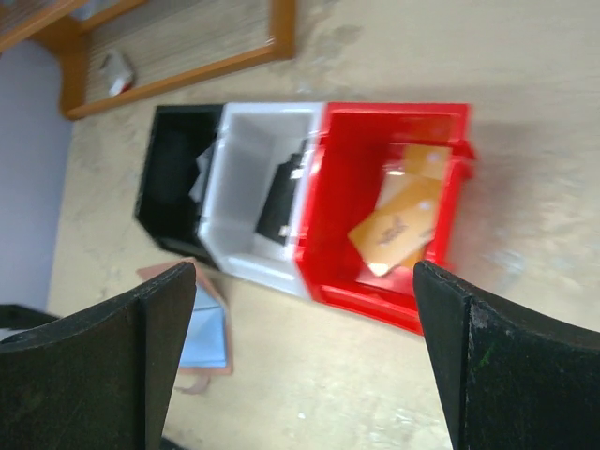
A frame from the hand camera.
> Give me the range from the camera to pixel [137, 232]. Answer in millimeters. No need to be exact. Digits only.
570
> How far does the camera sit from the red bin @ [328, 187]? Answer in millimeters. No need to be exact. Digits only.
332
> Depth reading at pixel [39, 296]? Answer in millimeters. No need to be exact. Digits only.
708
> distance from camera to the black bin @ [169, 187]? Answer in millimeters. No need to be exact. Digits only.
477
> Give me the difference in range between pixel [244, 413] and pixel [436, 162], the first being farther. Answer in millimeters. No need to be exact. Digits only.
89
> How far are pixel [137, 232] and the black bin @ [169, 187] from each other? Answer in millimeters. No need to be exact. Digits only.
139
